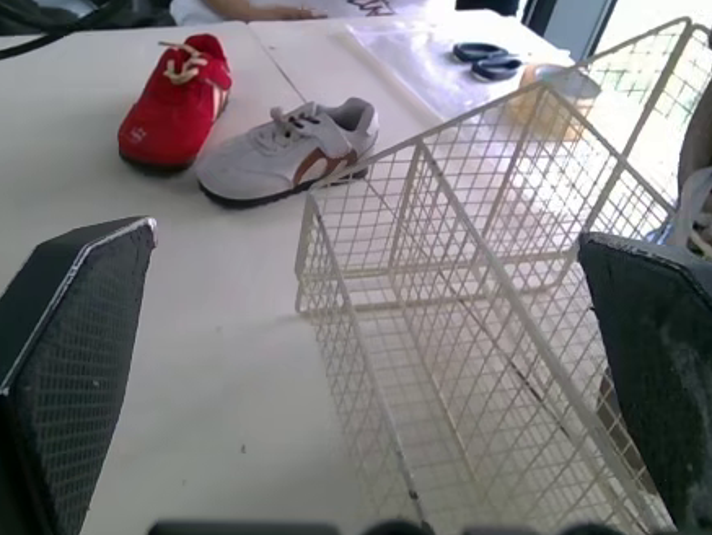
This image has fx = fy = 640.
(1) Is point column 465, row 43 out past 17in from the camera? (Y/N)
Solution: Y
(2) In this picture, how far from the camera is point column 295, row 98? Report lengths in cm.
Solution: 61.4cm
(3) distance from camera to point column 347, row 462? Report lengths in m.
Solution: 0.354m
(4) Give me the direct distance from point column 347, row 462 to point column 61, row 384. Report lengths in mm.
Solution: 303mm
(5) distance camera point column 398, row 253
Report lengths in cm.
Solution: 46.3cm
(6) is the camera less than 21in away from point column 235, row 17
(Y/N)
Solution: N
